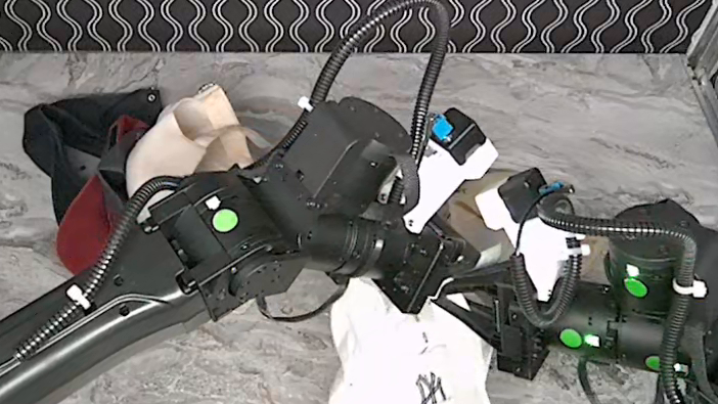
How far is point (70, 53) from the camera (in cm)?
125.6
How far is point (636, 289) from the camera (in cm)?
49.3
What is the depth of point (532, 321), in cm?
51.8
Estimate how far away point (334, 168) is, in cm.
47.8
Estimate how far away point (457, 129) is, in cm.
56.3
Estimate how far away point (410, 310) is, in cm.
55.9
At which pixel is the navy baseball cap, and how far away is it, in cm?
(76, 133), 99.6 cm
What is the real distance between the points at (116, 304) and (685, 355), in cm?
37.6
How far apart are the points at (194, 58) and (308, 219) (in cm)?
79.7
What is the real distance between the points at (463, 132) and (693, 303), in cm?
18.5
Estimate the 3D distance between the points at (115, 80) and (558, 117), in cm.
68.9
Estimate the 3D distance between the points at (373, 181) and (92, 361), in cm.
20.4
